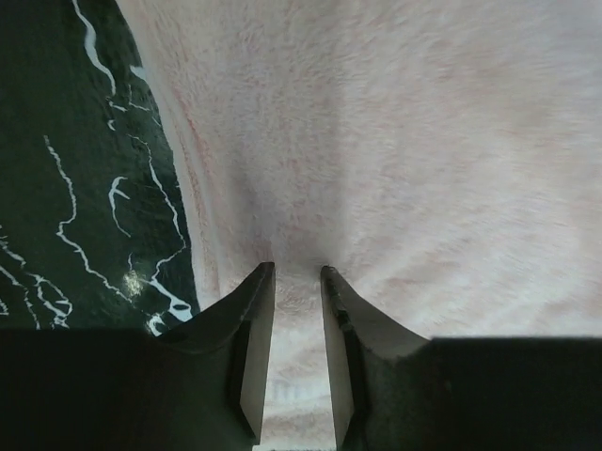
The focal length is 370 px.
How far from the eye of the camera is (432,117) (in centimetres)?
12.5

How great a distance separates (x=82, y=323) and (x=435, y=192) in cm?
17.3

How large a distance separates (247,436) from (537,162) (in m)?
0.137

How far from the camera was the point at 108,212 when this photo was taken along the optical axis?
0.140 m

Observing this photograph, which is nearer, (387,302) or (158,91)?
(158,91)

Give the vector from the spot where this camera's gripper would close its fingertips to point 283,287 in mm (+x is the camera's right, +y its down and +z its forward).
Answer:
(-7, 8, 21)

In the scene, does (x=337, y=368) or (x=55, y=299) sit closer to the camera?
(x=337, y=368)

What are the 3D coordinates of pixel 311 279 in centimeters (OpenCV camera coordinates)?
(0.4, 2.3, 16.8)

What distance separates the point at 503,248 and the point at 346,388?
125 millimetres

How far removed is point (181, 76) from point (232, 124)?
21 millimetres

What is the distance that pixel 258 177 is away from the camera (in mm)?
135

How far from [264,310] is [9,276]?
12.3cm

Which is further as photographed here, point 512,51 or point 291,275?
point 291,275

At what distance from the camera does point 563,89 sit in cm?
12.2

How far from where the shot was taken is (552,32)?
4.37 inches

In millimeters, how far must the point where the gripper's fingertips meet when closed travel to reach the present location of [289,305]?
34

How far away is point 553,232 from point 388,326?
120mm

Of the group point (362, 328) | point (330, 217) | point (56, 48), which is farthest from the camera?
point (330, 217)

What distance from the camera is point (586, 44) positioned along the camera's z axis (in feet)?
0.372

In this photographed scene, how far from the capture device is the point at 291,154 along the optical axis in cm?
13.0

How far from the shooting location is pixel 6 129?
4.67 inches

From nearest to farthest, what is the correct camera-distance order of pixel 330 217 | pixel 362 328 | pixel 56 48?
1. pixel 362 328
2. pixel 56 48
3. pixel 330 217

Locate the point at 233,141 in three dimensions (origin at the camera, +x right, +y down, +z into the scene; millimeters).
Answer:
(-24, -30, 126)

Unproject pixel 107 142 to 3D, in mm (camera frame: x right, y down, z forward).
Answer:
(-66, -29, 123)

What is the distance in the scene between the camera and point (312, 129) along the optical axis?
0.125 meters

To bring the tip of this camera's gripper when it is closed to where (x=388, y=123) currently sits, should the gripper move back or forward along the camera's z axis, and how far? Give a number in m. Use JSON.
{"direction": "back", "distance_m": 0.023}

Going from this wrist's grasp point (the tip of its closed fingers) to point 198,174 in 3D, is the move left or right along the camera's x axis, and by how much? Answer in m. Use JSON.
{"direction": "left", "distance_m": 0.036}
